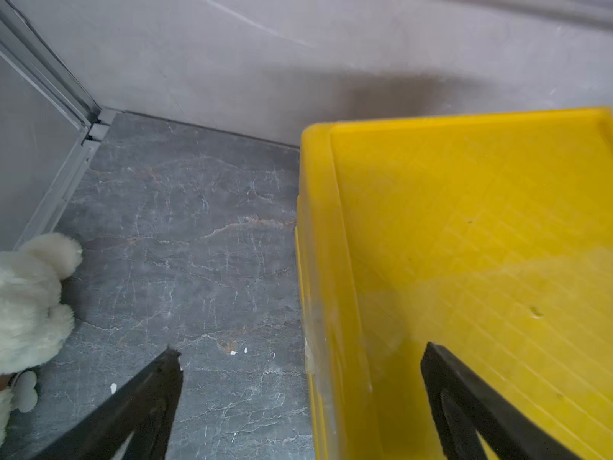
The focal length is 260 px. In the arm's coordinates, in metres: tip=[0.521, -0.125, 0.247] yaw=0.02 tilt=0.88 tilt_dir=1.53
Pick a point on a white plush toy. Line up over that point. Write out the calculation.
White plush toy: pixel (4, 321)
Spot straight below the gripper: (290, 347)
Gap right in the image ≈ -0.243 m
Gap up in the image ≈ 0.021 m
Image right, in the arm's axes = (cos(yaw), sin(yaw)) = (cos(0.02), sin(0.02)) = (1.000, 0.020)
Image up, in the arm's axes = (-sin(yaw), cos(yaw)) = (-0.020, 1.000)
Move = gap right × image right + gap up × image up = -0.243 × (1.000, 0.020) + 0.021 × (-0.020, 1.000) = (-0.243, 0.016) m
New position = tip + move = (0.521, -0.125) + (-0.243, 0.016) = (0.278, -0.109) m
Length of the move = √((-0.243)² + 0.016²) = 0.244 m
Lined up before the move (within 0.02 m)? 0.244 ≥ 0.02, so no
